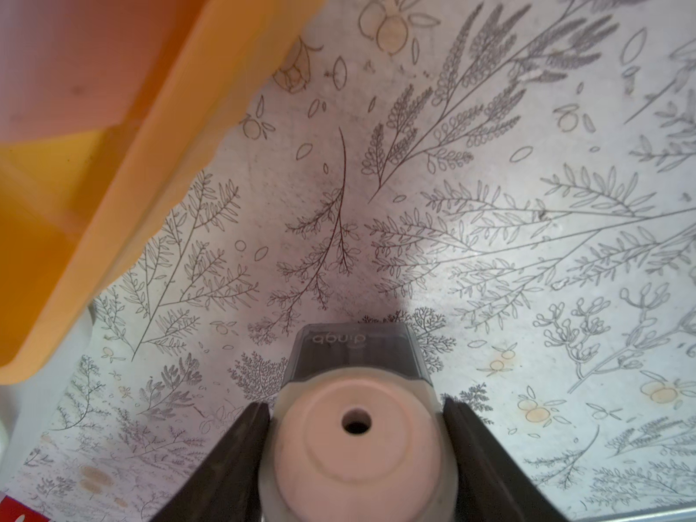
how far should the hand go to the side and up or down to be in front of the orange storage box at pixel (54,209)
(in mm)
left by 161 mm; up by 39 mm

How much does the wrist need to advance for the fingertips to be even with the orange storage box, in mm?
86 mm

